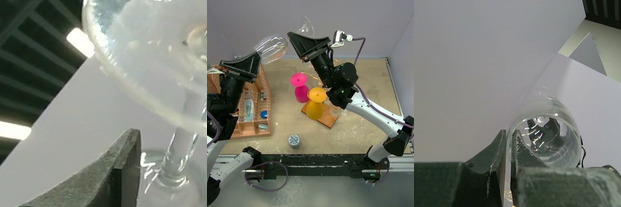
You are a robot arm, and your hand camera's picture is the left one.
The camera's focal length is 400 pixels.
please estimate depth for the spot at pixel x=49, y=162
Reply in plain English.
Answer:
2.5 ft, roughly.
The spot at pixel x=44, y=76 and the spot at pixel x=54, y=4: which of them is farther from the lens? Reply in plain English.
Answer:
The spot at pixel x=44, y=76.
Work out how far the spot at pixel x=104, y=107 is from the spot at pixel x=66, y=96. Reply in plain English.
Answer:
I'd say 0.3 ft.
Quick check: how far is the spot at pixel x=11, y=49 from the spot at pixel x=49, y=162? Reply in plain English.
Answer:
Estimated: 6.6 ft.
How far is the spot at pixel x=44, y=76 from the spot at pixel x=54, y=4? Reply in plain English.
Answer:
It comes to 2.4 ft.
Which of the two, the spot at pixel x=60, y=19 or the spot at pixel x=66, y=96, is further from the camera? Reply in plain English.
Answer:
The spot at pixel x=60, y=19 is the more distant one.
The spot at pixel x=104, y=107 — depth? Reply in plain English.
Answer:
The depth is 2.4 ft.
What distance is the spot at pixel x=11, y=49 from the camera at? Reply in plain English.
Answer:
The spot at pixel x=11, y=49 sits about 8.8 ft away.
